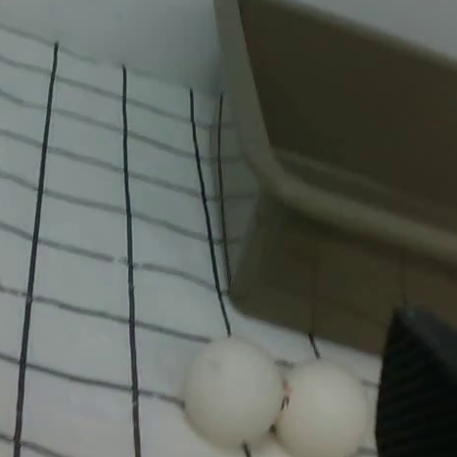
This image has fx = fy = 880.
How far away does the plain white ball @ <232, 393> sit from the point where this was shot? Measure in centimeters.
approximately 34 centimeters
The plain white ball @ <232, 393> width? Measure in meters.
approximately 0.04 meters
